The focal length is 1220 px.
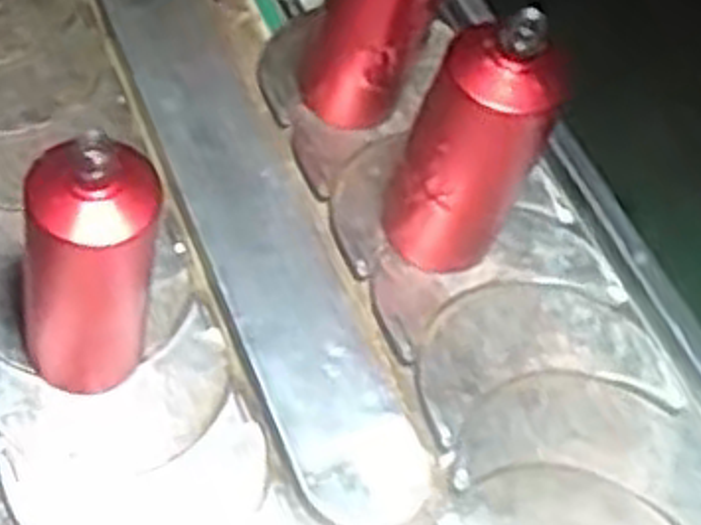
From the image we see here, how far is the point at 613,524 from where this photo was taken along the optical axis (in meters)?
0.859

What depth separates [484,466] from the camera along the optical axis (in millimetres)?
870

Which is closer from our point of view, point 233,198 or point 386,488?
point 386,488

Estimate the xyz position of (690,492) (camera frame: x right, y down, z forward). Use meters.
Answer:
(0.223, 0.155, 0.889)

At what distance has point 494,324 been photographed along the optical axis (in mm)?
942

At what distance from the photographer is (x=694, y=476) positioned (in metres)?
0.898

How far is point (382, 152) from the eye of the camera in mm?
1022

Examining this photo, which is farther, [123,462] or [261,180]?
[261,180]

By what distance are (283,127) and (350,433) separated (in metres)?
0.292

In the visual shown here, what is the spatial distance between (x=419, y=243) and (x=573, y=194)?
149mm

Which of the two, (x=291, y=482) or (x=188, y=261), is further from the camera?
(x=188, y=261)

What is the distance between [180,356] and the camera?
0.861m

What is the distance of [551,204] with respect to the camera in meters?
1.010

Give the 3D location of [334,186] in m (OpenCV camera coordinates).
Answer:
(-0.014, -0.060, 0.987)

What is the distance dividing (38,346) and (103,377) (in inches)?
2.36

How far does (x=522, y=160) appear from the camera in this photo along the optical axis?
34.53 inches

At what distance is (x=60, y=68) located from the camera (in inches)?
39.73

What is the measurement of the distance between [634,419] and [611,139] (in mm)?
1364

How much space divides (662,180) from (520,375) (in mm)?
1316

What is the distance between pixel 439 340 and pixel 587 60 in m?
1.465

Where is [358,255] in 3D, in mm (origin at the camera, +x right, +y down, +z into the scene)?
(4, -5, 952)
